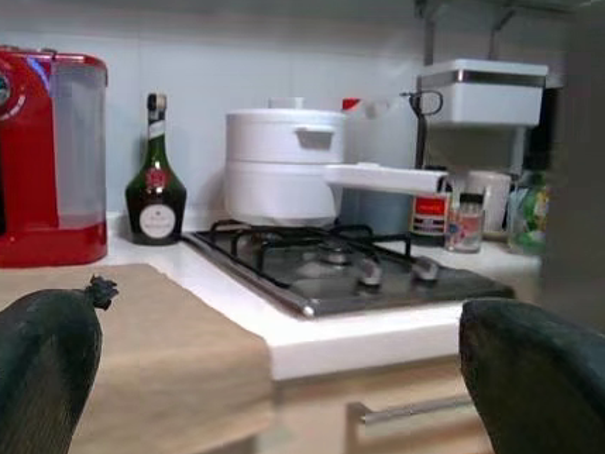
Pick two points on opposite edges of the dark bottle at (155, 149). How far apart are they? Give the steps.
Physical size ≈ 23.2 cm
Opposite edges: (155, 93), (155, 244)
Size in the image = 244 − 93 = 151 px
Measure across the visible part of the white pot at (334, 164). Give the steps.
Physical size ≈ 15.5 cm
Opposite edges: (334, 112), (334, 217)
Size in the image = 217 − 112 = 105 px
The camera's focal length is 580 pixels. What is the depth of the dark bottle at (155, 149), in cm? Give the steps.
Depth = focal length × physical size ÷ size in the image = 580 × 23.2 ÷ 151 = 89.1 cm
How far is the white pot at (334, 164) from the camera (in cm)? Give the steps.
Depth = focal length × physical size ÷ size in the image = 580 × 15.5 ÷ 105 = 85.6 cm
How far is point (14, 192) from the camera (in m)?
0.720
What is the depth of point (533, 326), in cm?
8.1
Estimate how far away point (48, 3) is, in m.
0.888
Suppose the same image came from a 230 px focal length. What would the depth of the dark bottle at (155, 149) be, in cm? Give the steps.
Depth = focal length × physical size ÷ size in the image = 230 × 23.2 ÷ 151 = 35.3 cm
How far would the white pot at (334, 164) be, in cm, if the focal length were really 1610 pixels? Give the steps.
Depth = focal length × physical size ÷ size in the image = 1610 × 15.5 ÷ 105 = 237.7 cm
